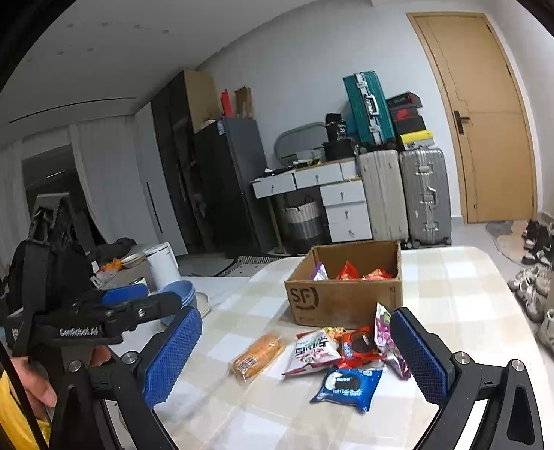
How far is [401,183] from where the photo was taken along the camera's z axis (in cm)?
160.1

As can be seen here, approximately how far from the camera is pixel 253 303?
591 millimetres

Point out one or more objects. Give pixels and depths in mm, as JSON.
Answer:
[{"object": "blue cookie packet", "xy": [346, 384], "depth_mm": 244}, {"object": "purple packet", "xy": [384, 330], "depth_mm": 285}, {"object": "open cardboard box", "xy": [341, 301], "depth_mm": 372}, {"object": "orange packet", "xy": [257, 355], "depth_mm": 345}]

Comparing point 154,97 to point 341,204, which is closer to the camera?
point 341,204

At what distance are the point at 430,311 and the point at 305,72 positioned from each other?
8.580ft

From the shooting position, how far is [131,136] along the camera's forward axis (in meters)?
3.263

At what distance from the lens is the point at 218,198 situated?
2.635m

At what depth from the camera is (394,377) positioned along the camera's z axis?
24.4 cm

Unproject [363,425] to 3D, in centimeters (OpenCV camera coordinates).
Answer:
(10.2, 24.6, 18.7)

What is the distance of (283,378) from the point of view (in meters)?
0.313

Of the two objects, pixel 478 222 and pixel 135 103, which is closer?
pixel 478 222

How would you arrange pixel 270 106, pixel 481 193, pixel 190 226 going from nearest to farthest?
pixel 481 193, pixel 270 106, pixel 190 226

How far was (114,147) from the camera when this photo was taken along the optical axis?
9.947ft

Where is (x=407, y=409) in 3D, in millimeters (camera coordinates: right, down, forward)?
(161, 231, 184)

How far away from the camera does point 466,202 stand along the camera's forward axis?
176.6cm

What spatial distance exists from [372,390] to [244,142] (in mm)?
2544

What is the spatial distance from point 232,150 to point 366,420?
2.425m

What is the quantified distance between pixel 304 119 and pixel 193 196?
171.3 centimetres
